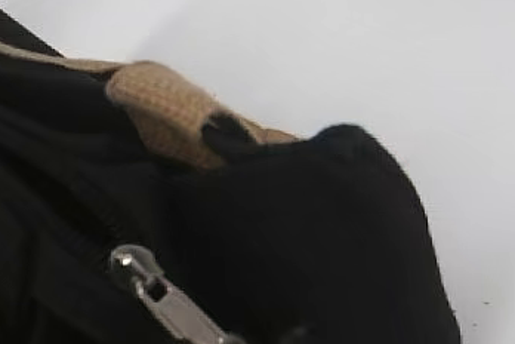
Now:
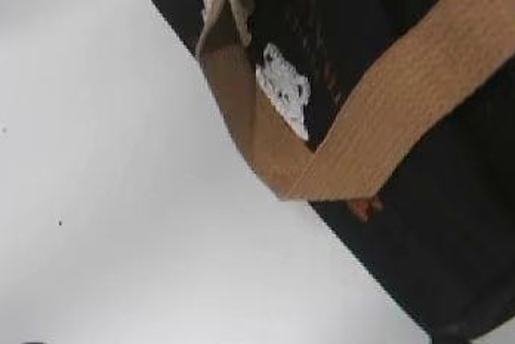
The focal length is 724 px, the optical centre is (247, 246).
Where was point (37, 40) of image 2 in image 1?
out of view
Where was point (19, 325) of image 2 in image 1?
out of view
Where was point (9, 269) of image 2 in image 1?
out of view
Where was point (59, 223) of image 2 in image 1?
out of view
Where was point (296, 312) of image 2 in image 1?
out of view
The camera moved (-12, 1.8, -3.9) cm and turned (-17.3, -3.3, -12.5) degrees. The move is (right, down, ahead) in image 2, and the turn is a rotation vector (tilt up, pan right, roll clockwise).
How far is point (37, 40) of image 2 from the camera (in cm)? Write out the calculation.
Match in image 1: out of view, so can't triangulate
Depth by eye ≈ 44.3 cm
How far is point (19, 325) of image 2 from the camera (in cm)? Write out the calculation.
Match in image 1: out of view, so can't triangulate
Depth by eye ≈ 41.1 cm
